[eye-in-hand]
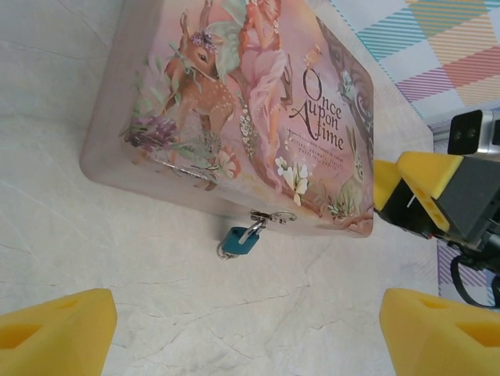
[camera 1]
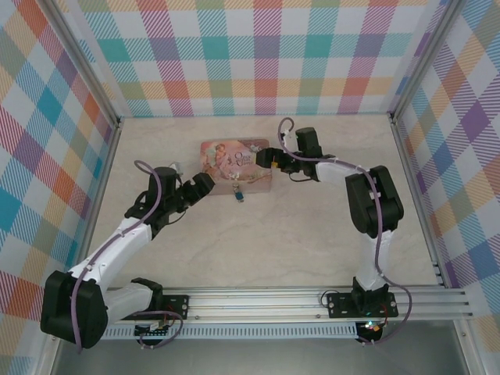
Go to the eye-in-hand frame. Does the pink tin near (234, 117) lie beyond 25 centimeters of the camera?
no
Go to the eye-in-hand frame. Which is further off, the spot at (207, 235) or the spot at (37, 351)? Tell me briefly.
The spot at (207, 235), by depth.
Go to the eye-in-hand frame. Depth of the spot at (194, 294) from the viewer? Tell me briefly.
Somewhere near 24.8 centimeters.
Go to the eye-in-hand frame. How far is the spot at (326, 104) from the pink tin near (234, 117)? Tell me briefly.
About 11.1 centimeters apart.
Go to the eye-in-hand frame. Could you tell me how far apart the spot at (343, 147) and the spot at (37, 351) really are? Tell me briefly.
Best guess: 25.4 centimeters.
